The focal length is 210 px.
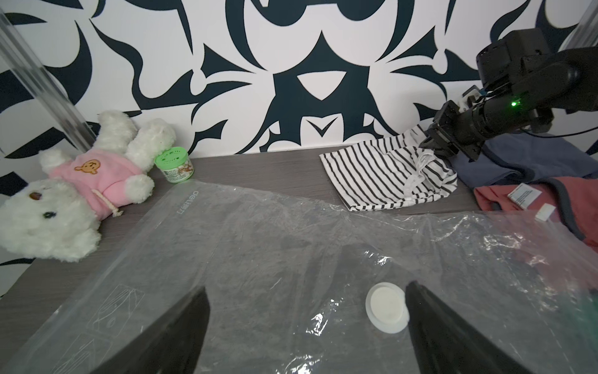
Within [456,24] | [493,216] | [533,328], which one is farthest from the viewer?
[456,24]

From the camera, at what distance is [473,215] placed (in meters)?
0.388

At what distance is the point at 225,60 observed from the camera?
1.492 feet

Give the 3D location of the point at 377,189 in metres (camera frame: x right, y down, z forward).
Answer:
(0.158, 0.016, 0.445)

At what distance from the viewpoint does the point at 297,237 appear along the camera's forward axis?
1.215 ft

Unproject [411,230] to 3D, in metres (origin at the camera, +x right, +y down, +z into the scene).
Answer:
(0.195, 0.083, 0.376)

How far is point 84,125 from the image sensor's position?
49.5 cm

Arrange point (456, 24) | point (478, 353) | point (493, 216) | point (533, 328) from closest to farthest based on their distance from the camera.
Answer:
point (478, 353)
point (533, 328)
point (493, 216)
point (456, 24)

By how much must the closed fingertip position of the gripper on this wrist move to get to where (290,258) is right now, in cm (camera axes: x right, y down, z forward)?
(-2.1, 6.9, 24.8)

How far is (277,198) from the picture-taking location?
435 millimetres

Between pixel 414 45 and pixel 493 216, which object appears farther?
pixel 414 45

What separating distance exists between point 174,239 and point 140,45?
371 millimetres

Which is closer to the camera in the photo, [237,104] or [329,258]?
[329,258]

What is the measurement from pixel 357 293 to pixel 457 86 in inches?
22.42

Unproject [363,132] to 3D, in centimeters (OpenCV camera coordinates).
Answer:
(17.3, -13.1, 60.4)

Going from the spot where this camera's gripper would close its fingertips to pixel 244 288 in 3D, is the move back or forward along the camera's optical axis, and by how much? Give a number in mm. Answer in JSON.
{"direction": "forward", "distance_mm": 218}

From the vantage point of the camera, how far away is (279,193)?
449mm

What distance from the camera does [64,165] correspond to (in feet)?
1.262

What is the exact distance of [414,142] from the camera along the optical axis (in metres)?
0.472

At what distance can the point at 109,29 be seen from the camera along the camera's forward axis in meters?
0.400

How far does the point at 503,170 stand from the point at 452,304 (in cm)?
30.2

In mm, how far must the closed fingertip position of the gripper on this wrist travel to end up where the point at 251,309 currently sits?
241

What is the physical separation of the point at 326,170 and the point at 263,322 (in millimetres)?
318

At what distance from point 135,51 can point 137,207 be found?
301 millimetres

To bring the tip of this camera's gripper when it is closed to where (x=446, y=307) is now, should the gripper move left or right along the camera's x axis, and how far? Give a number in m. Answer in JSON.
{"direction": "right", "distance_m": 0.054}

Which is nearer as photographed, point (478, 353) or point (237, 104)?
point (478, 353)

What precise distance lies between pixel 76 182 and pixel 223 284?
323 mm
